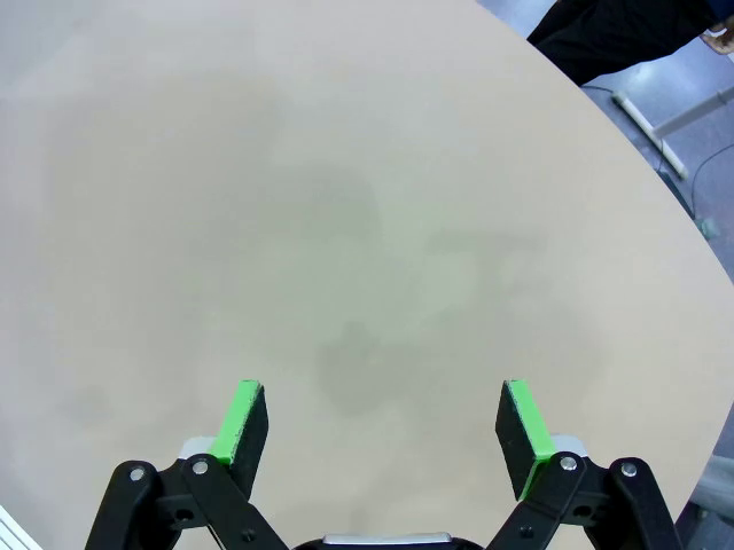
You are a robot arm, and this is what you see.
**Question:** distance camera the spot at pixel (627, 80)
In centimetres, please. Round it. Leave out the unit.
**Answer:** 149

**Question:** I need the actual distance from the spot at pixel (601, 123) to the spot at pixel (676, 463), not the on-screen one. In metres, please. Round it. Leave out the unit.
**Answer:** 0.34

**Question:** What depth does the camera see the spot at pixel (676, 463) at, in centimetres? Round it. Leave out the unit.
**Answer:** 30

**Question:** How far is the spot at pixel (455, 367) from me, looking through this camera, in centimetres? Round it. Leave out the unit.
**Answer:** 27

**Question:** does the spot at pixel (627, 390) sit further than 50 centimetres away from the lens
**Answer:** No

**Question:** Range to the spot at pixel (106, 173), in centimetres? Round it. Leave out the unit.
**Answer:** 24

